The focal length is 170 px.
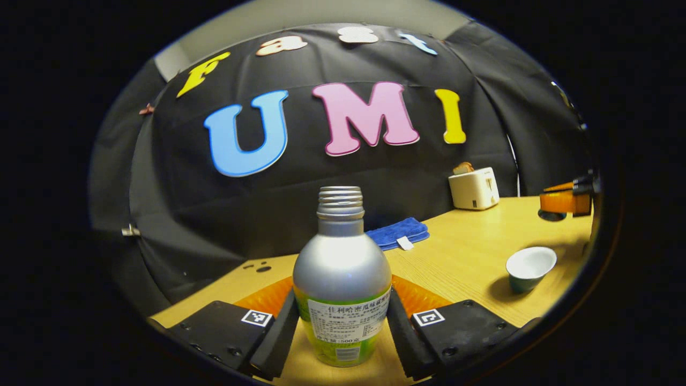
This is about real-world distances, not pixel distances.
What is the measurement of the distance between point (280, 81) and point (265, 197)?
50.0 cm

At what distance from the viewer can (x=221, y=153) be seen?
1.598 ft

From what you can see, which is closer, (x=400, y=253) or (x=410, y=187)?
(x=400, y=253)

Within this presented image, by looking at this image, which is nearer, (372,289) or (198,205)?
(372,289)

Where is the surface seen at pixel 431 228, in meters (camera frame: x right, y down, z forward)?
(0.306, 0.131, 0.528)

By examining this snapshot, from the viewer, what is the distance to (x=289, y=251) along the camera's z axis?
1.909 ft

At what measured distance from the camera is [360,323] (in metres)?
0.074

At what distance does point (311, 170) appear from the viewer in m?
0.553

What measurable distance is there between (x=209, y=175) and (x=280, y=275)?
47.3 cm

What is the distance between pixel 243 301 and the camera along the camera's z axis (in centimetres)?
7.7

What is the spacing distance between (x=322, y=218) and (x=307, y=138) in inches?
19.96

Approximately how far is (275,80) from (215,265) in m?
0.874

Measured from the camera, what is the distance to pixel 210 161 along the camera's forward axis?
48.4 centimetres

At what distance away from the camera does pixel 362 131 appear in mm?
554

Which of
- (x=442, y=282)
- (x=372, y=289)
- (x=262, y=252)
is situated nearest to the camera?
(x=372, y=289)

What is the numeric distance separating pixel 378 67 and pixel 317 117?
0.398 metres

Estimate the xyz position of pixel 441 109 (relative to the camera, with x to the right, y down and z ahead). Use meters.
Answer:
(0.434, -0.428, 0.568)

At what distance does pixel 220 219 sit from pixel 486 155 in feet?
4.100

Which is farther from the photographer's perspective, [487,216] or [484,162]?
[484,162]

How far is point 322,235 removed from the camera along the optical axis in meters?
0.094

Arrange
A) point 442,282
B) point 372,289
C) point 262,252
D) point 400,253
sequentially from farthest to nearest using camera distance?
point 262,252
point 400,253
point 442,282
point 372,289

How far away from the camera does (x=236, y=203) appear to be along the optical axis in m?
0.528

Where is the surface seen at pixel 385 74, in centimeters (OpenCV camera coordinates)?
(17.8, -57.5, 53.5)
